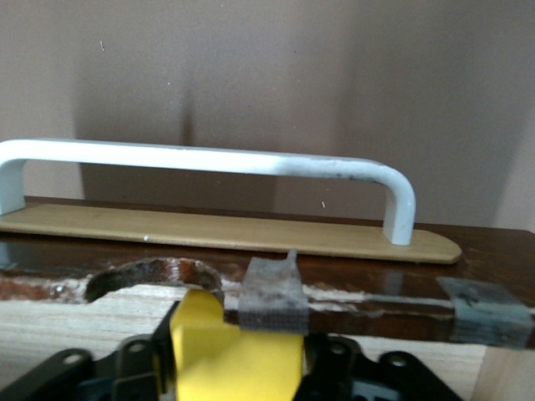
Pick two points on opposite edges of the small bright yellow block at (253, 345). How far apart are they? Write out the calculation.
Physical size ≈ 4.8 cm
Endpoints: (173, 345), (302, 345)
Apparent size = 302 - 173 = 129 px
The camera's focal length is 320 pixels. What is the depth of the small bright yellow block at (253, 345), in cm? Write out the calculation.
Distance = focal length * physical size / apparent size = 320 * 4.8 / 129 = 11.9 cm
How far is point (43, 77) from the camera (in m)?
0.256
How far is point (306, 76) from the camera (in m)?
0.246
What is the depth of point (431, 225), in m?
0.159
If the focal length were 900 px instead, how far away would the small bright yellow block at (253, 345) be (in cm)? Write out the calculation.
Distance = focal length * physical size / apparent size = 900 * 4.8 / 129 = 33.5 cm
